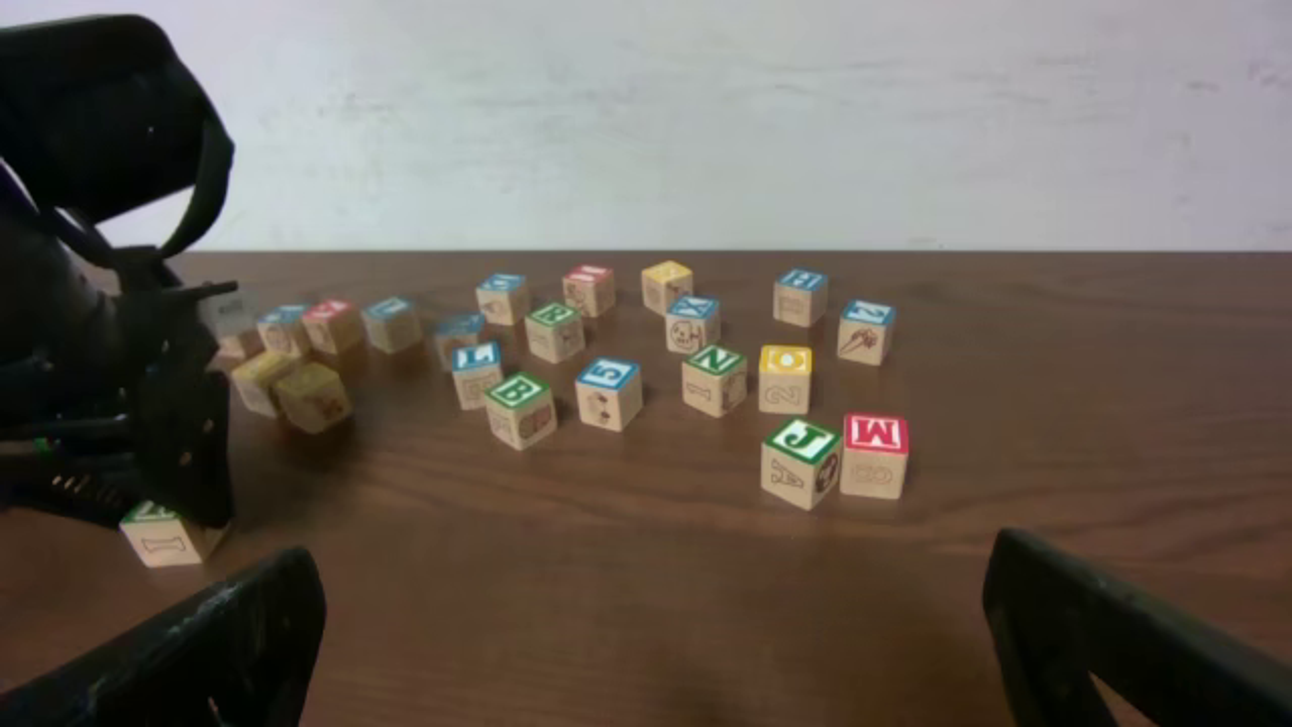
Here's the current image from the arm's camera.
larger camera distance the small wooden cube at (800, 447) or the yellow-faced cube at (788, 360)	the yellow-faced cube
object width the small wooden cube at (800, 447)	1.7 inches
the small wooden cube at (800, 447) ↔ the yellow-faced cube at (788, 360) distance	3.2 inches
